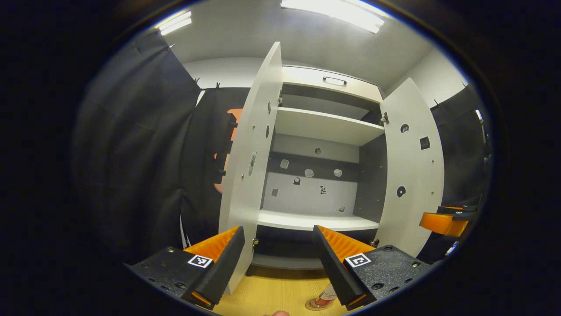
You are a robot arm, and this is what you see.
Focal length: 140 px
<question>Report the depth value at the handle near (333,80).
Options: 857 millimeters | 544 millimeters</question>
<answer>544 millimeters</answer>
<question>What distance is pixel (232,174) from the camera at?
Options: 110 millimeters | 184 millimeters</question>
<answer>184 millimeters</answer>
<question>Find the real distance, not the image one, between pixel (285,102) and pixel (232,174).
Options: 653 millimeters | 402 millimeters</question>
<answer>653 millimeters</answer>
